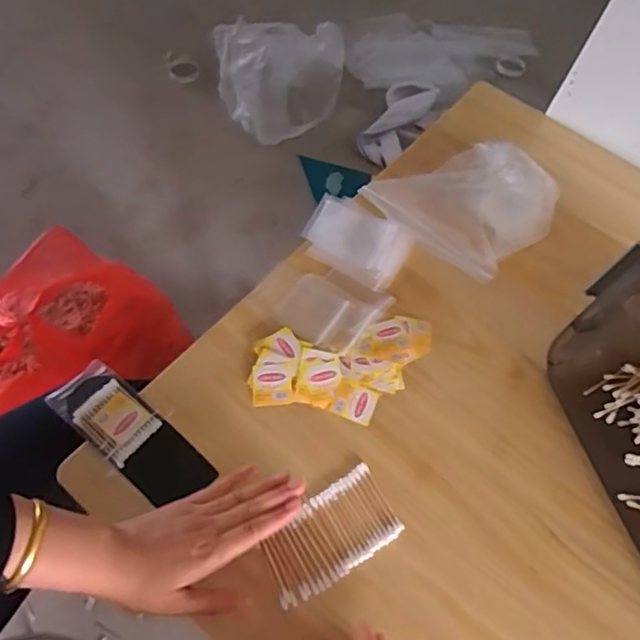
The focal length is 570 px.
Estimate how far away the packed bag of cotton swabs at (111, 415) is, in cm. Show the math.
Edges: (72, 379), (142, 444)
Actual span: about 9.6 cm
Span in pixels = sqrt((142 - 72)^2 + (444 - 379)^2) = 96 px
Distance from the camera = focal length * actual span / span in pixels = 570 * 9.6 / 96 = 57.0 cm
